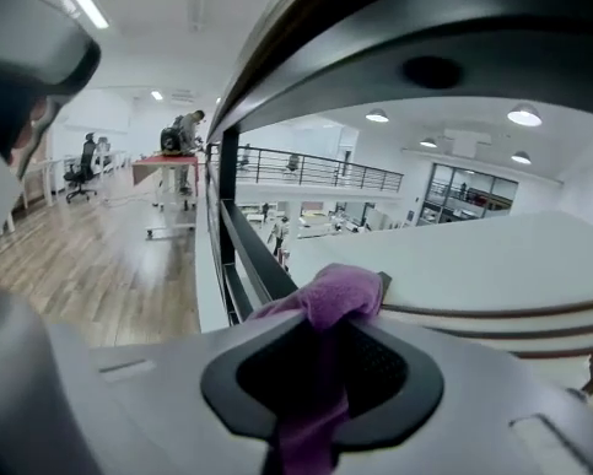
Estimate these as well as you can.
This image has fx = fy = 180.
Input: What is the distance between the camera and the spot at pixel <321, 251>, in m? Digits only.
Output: 2.8
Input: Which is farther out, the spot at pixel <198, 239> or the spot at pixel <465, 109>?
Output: spot at pixel <465, 109>
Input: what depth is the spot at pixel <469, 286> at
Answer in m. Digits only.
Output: 1.0
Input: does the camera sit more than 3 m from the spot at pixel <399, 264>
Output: no
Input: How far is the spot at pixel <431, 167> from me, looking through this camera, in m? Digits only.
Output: 5.9
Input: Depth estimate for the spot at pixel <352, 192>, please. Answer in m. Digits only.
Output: 6.0
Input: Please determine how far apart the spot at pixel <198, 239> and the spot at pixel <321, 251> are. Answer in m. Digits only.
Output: 1.7
